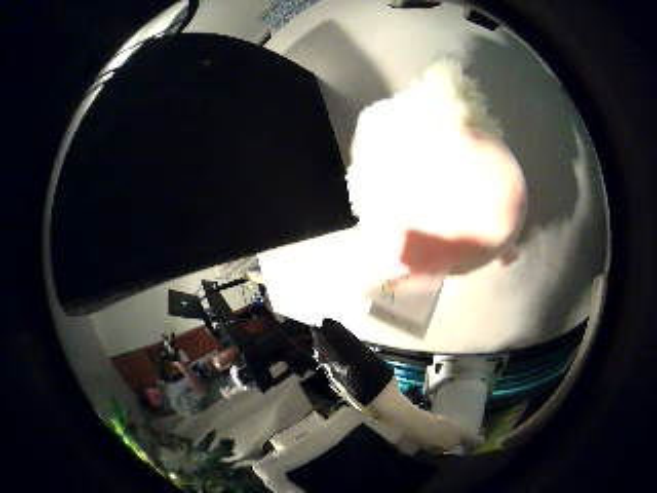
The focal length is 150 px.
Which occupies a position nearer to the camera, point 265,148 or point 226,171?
point 226,171

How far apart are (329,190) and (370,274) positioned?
4.44 inches

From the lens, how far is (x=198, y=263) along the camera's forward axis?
65mm

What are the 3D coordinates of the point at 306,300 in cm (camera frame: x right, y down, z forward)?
(-3.6, 11.1, 28.5)

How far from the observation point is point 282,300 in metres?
0.35

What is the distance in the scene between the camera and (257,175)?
0.10m

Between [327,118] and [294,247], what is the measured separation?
0.21 meters

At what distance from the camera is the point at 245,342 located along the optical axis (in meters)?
0.63

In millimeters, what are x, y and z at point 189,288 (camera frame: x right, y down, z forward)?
(-1945, 654, 1711)

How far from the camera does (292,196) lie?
0.12 m

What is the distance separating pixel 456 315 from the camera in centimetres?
12.6

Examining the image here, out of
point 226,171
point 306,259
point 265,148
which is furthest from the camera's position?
point 306,259

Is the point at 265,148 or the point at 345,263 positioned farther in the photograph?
the point at 345,263

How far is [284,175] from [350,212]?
0.09 metres

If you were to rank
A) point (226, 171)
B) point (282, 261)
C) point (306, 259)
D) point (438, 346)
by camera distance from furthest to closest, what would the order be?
1. point (282, 261)
2. point (306, 259)
3. point (438, 346)
4. point (226, 171)

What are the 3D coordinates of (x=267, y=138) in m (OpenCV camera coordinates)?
(-0.045, -0.082, 0.103)

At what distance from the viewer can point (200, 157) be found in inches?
2.61

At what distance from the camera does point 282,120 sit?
115mm

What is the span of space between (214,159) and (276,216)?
55mm

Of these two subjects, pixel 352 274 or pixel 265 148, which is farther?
pixel 352 274

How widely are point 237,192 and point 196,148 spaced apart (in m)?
0.04

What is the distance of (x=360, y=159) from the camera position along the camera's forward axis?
92 millimetres
